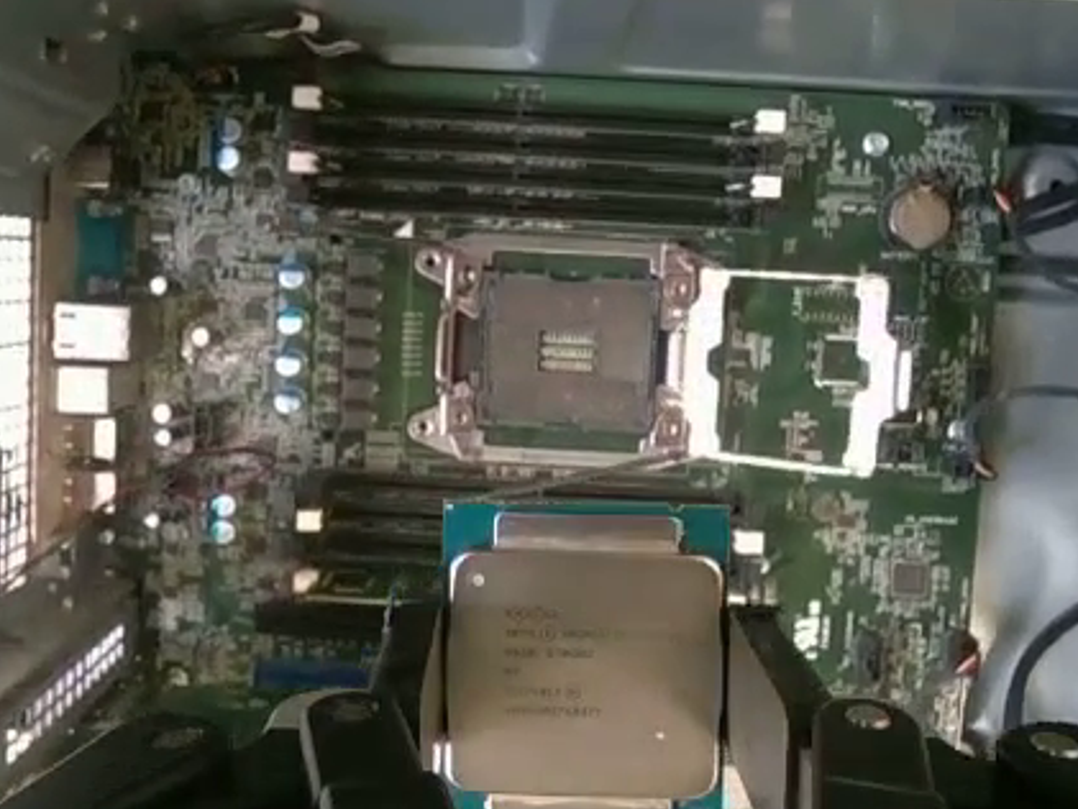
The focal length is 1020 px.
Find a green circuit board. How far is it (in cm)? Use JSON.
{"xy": [843, 211], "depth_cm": 33.8}
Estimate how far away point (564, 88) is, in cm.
33.6
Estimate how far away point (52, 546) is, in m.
0.320
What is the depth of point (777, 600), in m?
0.346
